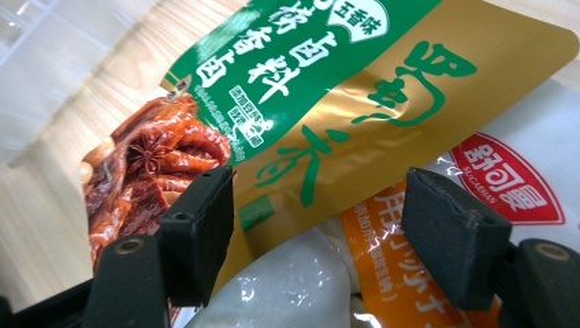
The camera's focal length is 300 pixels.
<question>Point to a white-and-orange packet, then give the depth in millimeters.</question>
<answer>(383, 274), 103 millimetres</answer>
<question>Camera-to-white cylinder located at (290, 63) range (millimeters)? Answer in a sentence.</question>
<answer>I can't tell, because I don't see any white cylinder.</answer>
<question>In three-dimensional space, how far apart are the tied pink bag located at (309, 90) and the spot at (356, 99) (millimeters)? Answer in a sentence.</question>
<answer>I'd need a view that shows the tied pink bag, and this one doesn't.</answer>
